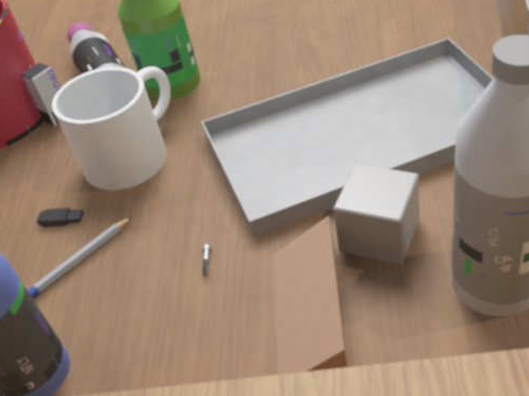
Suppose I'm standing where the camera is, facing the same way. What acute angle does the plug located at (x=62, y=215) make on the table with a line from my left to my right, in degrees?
about 4°
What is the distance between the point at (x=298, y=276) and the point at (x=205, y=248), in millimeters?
about 89mm
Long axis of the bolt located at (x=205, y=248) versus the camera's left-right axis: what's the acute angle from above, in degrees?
about 90°
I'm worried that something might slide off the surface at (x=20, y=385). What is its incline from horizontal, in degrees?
about 90°
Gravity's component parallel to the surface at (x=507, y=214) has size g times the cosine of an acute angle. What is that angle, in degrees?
about 0°
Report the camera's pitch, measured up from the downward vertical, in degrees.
about 46°
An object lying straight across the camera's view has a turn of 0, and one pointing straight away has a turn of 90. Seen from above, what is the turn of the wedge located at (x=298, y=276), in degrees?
about 89°
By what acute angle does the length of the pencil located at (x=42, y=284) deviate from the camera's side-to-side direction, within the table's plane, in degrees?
about 46°
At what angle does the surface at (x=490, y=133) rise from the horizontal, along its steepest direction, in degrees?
about 63°
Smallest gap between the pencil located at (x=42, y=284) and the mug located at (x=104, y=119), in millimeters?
about 44mm
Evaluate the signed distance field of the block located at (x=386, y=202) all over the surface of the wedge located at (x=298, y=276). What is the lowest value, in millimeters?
about 4mm
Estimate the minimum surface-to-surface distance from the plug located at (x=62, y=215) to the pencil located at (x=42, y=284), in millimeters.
about 32mm
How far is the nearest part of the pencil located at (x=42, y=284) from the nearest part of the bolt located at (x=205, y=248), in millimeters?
about 79mm
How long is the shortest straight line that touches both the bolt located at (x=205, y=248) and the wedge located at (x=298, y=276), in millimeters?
about 51mm
